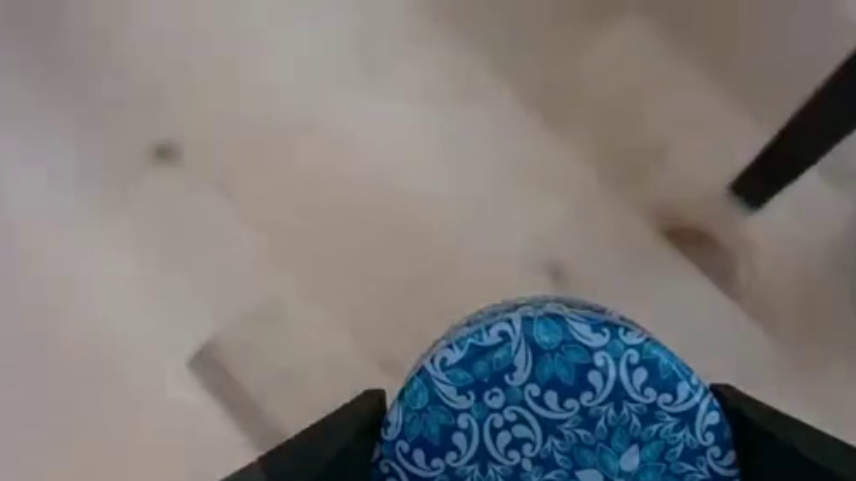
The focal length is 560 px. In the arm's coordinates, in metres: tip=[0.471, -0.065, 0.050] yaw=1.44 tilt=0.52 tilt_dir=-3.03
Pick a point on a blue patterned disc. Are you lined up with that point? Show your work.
Blue patterned disc: pixel (557, 457)
Where the gripper would land: (544, 409)
Error right in the picture ≈ 0.003 m
Error up in the picture ≈ -0.007 m
Picture right, in the arm's axes = (cos(yaw), sin(yaw)) = (cos(1.44), sin(1.44)) = (0.130, 0.991)
Picture up, in the arm's axes = (-sin(yaw), cos(yaw)) = (-0.991, 0.130)
Move = error right × picture right + error up × picture up = 0.003 × (0.130, 0.991) + (-0.007) × (-0.991, 0.130) = (0.007, 0.002) m
New position = tip + move = (0.471, -0.065) + (0.007, 0.002) = (0.478, -0.063) m
Distance to move = √(0.007² + 0.002²) = 0.007 m
Lined up (within 0.02 m)? 0.007 < 0.02, so yes
